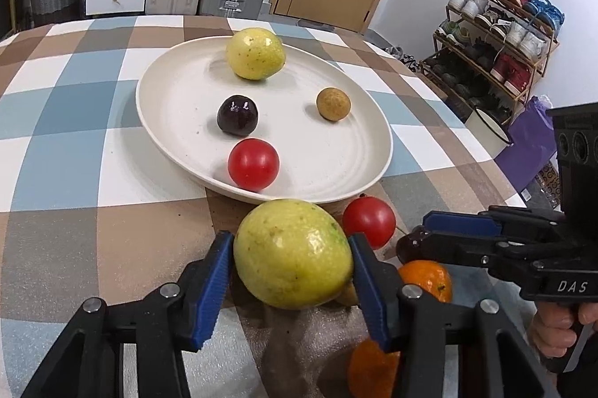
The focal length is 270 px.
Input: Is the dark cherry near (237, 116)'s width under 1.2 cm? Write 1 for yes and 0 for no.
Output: 0
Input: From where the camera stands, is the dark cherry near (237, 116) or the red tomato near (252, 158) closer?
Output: The red tomato
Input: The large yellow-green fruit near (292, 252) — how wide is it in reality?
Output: 4.6 cm
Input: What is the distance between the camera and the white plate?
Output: 19.9 cm
